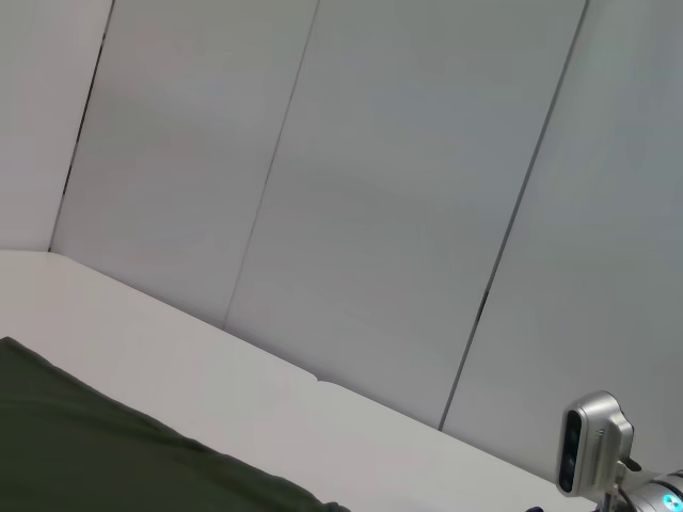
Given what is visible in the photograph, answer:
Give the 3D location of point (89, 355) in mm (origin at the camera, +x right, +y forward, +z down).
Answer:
(-282, 754, 111)

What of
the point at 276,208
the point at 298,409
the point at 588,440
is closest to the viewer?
the point at 588,440

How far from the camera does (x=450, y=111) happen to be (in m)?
0.871

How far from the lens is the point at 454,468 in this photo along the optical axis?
0.763 m

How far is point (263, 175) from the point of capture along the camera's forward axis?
98.7 cm

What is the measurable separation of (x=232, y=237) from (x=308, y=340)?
0.204 metres

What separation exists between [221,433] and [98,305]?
1.228 feet

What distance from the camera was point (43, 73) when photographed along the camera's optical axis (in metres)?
1.004

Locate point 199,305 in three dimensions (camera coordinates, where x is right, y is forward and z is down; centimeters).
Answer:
(-21.7, 104.4, 7.4)

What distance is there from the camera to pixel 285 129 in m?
0.968

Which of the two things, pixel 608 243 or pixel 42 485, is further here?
pixel 608 243

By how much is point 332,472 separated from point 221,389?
0.191 metres

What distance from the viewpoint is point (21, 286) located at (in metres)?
0.920

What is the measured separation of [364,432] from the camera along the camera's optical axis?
0.788 metres

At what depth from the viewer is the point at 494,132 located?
0.852m

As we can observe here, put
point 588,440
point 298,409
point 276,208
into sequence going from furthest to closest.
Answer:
point 276,208 > point 298,409 > point 588,440

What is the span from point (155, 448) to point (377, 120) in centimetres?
53.8

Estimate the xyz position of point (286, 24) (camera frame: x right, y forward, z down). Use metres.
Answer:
(-0.070, 0.957, -0.346)

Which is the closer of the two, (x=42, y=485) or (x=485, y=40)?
(x=42, y=485)

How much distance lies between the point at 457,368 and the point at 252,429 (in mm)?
317

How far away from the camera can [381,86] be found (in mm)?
906

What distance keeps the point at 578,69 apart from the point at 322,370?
0.533 meters

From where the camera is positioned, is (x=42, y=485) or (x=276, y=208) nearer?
(x=42, y=485)
